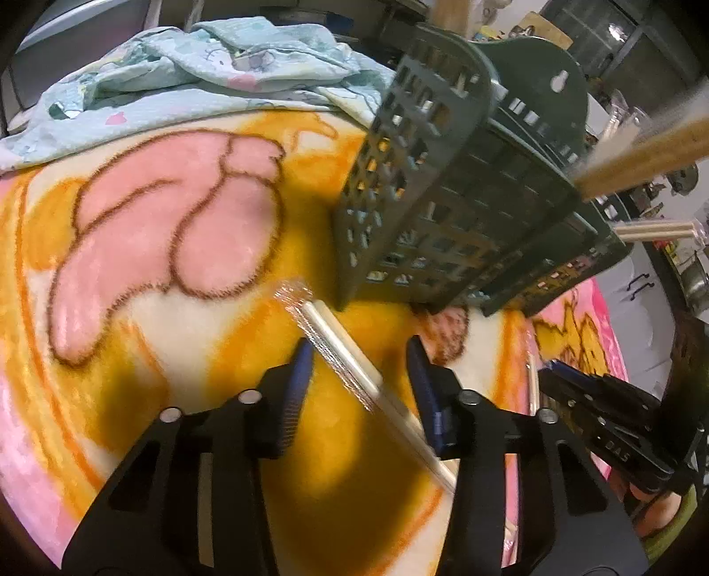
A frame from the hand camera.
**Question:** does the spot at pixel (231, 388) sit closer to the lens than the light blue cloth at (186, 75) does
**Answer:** Yep.

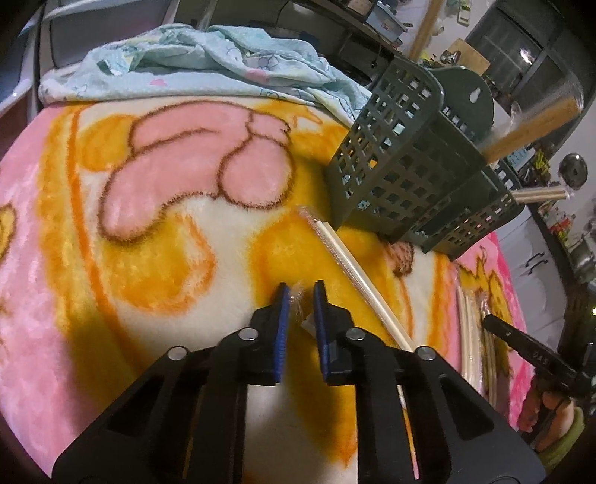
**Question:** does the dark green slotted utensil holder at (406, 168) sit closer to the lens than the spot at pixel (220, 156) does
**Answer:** Yep.

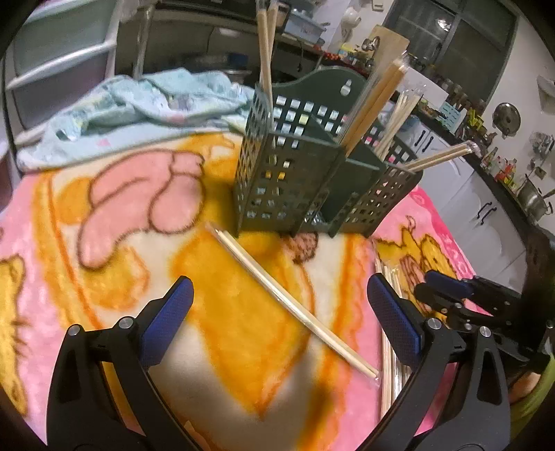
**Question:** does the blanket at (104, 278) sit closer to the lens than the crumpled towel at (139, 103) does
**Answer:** Yep.

